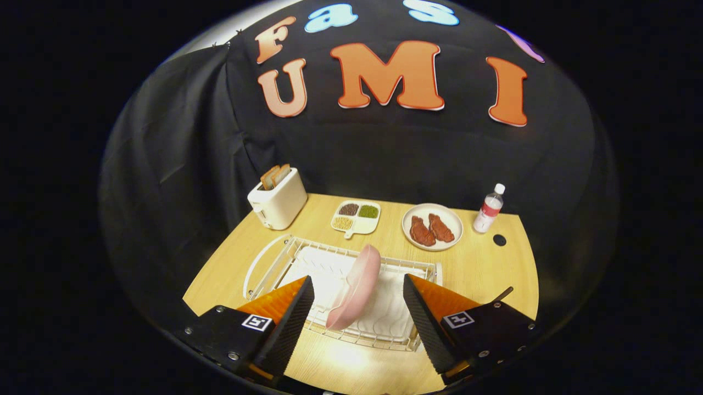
What's the distance from my viewpoint to the white plate near (432, 226)?
Roughly 51.8 centimetres from the viewpoint.

How far is the small bottle near (489, 208) from me, looking through this camera?
Its depth is about 40.7 centimetres.

Please give distance of the white plate near (432, 226) from the small bottle near (489, 208).
About 18.9 centimetres apart.

Range to the white toaster near (278, 204)?
About 53.1 centimetres from the camera.

For this image, determine the depth of the spot at pixel (400, 281).
39.1 centimetres from the camera.

